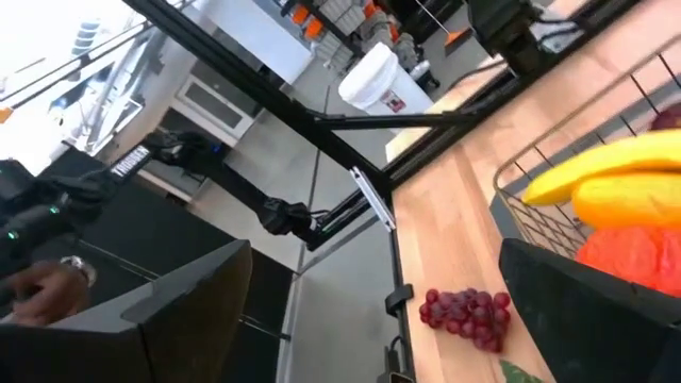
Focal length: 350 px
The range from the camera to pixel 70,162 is 186.7 centimeters.
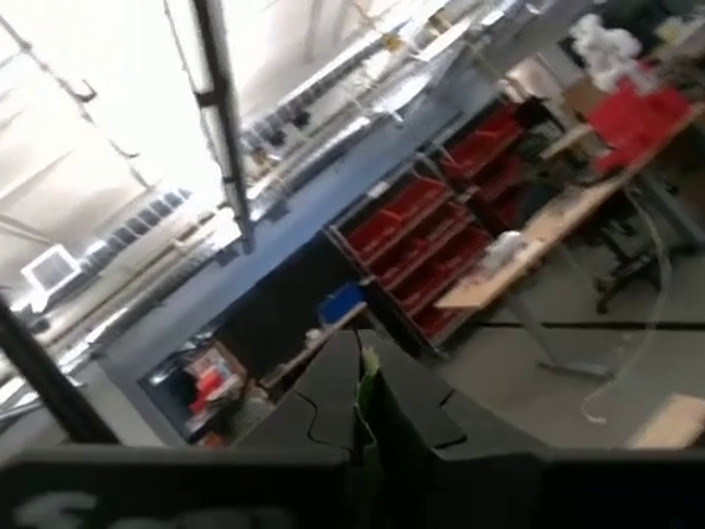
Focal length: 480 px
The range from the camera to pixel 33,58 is 214.8 centimeters.
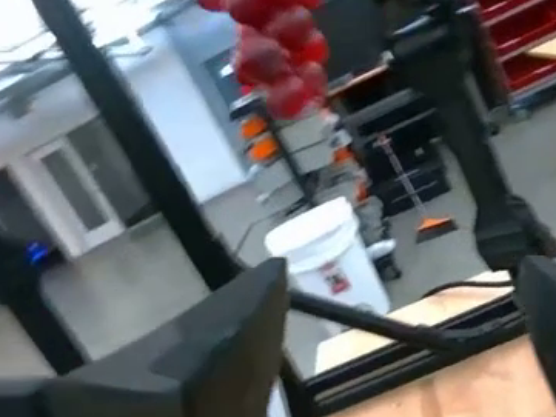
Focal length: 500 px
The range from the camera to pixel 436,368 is 64.7 centimeters.
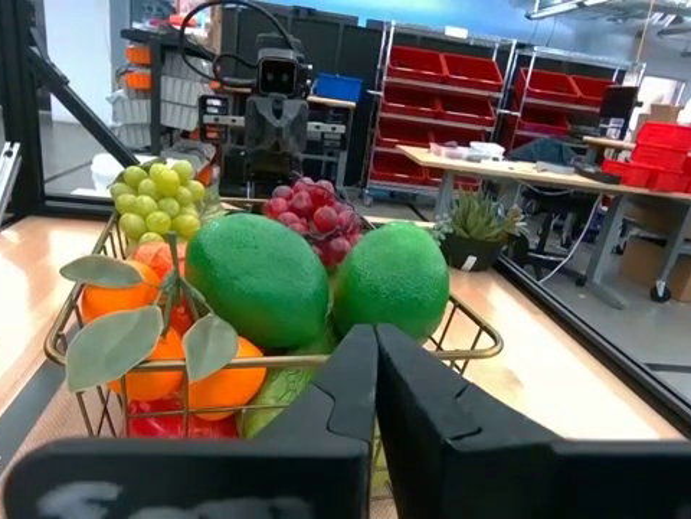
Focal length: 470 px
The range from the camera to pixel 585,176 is 279.4 centimeters.
